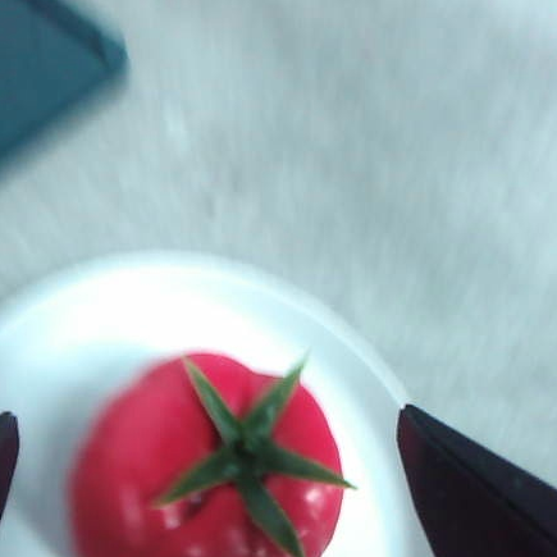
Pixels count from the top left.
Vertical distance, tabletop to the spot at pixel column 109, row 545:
2.0 in
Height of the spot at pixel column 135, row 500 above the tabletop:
2.3 in
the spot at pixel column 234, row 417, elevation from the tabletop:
2.5 in
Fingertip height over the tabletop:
3.8 in
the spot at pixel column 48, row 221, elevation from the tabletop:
0.0 in
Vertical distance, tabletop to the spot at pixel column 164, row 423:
2.4 in
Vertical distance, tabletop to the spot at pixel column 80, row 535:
1.7 in
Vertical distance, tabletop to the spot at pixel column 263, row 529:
2.7 in
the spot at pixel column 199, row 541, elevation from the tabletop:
2.5 in
